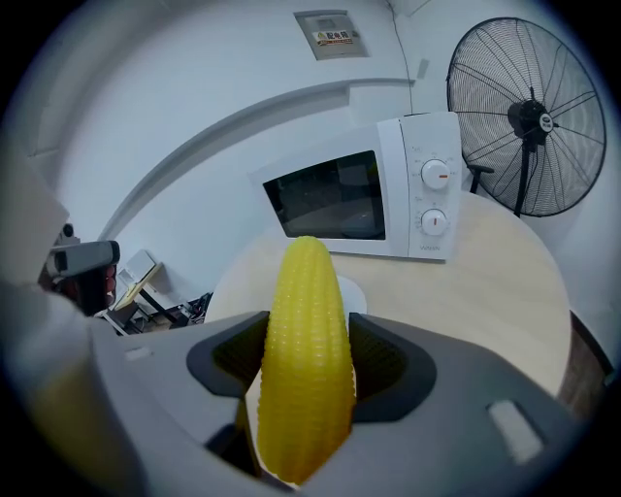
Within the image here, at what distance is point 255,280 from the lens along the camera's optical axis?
1.312 ft

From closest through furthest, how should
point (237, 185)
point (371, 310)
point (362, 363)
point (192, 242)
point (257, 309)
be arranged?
point (362, 363) < point (371, 310) < point (257, 309) < point (237, 185) < point (192, 242)

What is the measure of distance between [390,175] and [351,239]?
16.1 cm

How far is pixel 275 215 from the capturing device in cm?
39.9

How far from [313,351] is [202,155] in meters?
1.499

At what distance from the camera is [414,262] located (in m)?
0.263

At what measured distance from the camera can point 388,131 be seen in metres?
0.156

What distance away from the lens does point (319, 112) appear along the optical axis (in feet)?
2.971

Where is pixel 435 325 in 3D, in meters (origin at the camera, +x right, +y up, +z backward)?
(0.179, -0.117, -0.159)

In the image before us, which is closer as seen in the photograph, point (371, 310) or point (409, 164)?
point (409, 164)

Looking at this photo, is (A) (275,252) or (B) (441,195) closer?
(B) (441,195)

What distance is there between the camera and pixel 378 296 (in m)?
0.238

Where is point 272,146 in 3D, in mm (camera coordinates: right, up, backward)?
(-310, 777, -1003)

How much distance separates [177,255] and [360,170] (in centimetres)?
201.2

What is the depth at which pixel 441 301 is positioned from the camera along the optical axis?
0.593 feet

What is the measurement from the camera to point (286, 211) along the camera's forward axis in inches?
14.56

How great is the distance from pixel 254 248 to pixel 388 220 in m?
0.515

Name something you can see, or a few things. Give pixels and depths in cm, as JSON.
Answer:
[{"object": "corn cob", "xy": [305, 368], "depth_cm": 5.7}, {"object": "plate", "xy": [354, 290], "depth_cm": 25.1}]
